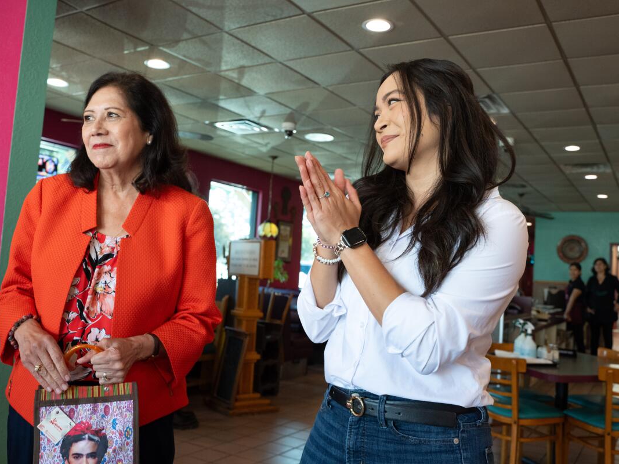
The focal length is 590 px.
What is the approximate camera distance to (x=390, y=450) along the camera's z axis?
111cm

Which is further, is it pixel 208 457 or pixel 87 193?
pixel 208 457

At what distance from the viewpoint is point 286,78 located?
18.2 feet

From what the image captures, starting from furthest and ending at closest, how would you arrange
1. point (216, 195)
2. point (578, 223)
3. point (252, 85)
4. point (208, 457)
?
point (578, 223)
point (216, 195)
point (252, 85)
point (208, 457)

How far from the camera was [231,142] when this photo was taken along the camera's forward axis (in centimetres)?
857

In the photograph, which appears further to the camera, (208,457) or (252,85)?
(252,85)

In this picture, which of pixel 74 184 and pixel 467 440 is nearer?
pixel 467 440

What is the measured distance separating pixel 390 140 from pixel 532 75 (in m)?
4.33

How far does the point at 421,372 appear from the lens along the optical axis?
1.04 meters

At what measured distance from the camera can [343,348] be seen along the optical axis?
1.22 metres

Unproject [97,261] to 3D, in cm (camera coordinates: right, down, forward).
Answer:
(-56, 8, 153)

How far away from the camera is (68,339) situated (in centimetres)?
147

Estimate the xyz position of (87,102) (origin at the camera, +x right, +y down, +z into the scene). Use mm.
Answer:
(-651, -380, 1705)

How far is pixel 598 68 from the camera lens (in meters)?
4.81

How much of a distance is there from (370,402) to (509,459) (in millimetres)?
3588

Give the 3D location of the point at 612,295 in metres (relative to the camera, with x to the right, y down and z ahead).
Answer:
(4.90, 1.03, 9.56)

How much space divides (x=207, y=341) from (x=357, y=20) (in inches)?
126

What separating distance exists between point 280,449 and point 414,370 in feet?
11.5

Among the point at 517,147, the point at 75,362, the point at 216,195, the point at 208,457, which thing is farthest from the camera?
the point at 216,195

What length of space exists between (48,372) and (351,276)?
2.53ft

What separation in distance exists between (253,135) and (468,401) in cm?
717

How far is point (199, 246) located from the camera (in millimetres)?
1626

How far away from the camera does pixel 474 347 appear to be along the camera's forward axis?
116 cm
